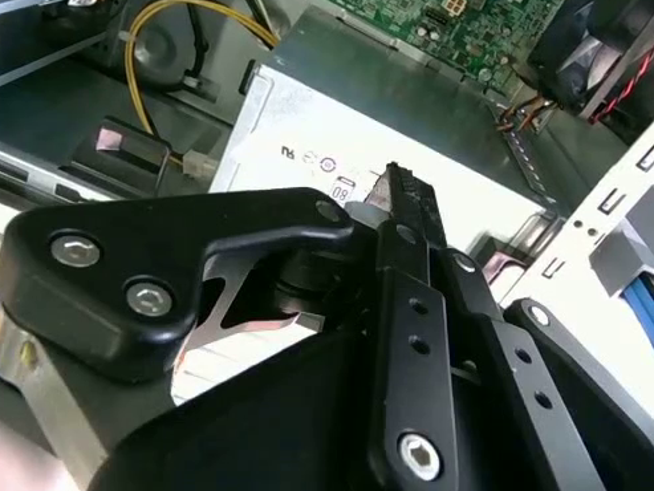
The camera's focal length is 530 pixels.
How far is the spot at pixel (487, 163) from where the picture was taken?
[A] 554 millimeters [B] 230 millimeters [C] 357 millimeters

[B]

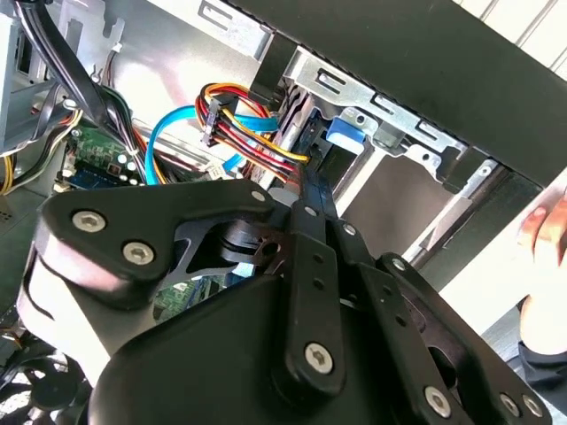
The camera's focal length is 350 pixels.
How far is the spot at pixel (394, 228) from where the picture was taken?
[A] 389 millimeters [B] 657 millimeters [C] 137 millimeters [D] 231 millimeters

[D]

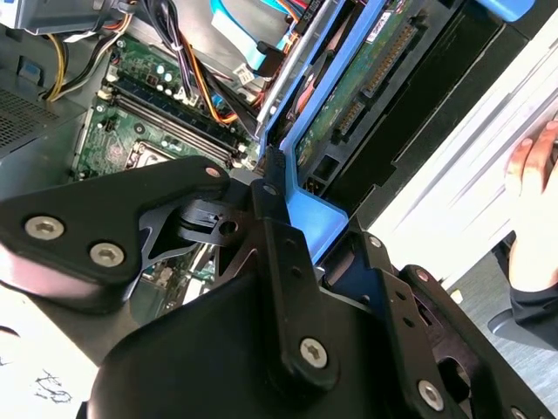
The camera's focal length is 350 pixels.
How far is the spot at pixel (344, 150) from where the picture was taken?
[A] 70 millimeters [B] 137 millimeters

[B]

